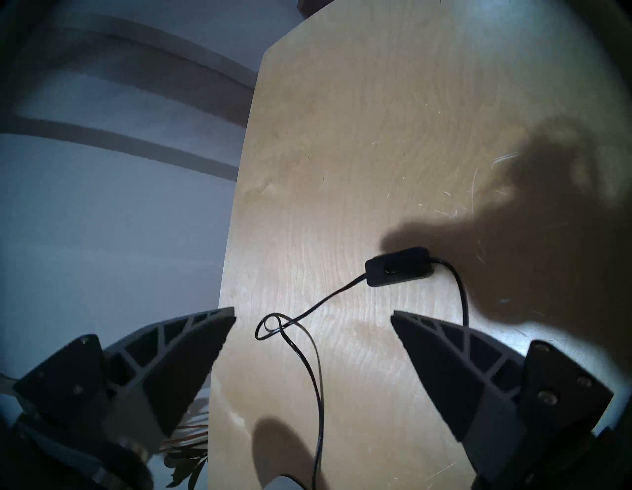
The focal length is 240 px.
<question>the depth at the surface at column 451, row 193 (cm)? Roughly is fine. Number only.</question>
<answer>19</answer>
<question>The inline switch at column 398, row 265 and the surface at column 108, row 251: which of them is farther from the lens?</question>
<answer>surface at column 108, row 251</answer>
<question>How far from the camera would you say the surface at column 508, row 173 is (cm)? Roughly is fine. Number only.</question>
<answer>16</answer>
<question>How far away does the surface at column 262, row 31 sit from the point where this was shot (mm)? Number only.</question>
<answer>1615</answer>
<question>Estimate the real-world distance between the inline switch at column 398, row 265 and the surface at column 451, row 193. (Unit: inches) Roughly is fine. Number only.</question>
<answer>3</answer>
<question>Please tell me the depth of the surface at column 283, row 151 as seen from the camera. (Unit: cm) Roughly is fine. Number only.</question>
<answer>38</answer>
